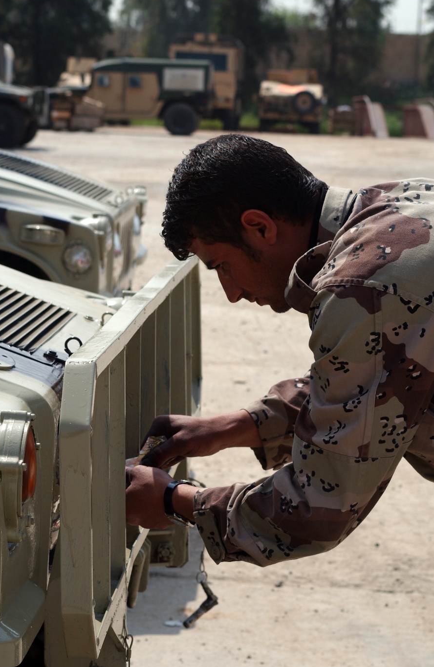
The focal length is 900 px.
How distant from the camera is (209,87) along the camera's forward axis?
23746 mm

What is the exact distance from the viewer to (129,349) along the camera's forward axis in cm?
217

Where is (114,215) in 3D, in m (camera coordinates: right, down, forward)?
(-0.48, -0.55, 4.19)

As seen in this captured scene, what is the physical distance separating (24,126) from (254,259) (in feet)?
51.8

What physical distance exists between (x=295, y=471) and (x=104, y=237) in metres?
2.26

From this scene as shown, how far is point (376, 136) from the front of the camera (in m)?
29.2

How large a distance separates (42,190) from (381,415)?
9.08 feet

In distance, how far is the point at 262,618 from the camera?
10.0 feet

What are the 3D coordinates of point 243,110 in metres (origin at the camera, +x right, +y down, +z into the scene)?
(1.12, -9.37, 37.77)

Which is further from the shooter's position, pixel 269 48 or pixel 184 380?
pixel 269 48

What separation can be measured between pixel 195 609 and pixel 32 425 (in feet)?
5.39

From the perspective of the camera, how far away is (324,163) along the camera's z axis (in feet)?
56.1

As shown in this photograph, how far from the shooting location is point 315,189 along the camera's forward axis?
1.90 meters

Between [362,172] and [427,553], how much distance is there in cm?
1286

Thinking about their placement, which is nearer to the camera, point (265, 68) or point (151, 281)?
point (151, 281)

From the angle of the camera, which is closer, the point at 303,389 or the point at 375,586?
the point at 303,389

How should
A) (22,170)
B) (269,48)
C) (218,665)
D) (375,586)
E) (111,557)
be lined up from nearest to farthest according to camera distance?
1. (111,557)
2. (218,665)
3. (375,586)
4. (22,170)
5. (269,48)

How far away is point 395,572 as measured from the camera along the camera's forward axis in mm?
3419

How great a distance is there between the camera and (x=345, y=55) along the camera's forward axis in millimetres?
41272

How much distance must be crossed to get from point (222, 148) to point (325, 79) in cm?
4112

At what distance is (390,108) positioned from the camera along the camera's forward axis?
122 ft

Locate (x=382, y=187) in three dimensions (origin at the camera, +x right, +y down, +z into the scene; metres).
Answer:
(0.37, -0.33, 2.01)

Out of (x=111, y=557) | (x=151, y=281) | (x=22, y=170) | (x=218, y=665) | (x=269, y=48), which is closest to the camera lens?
(x=111, y=557)
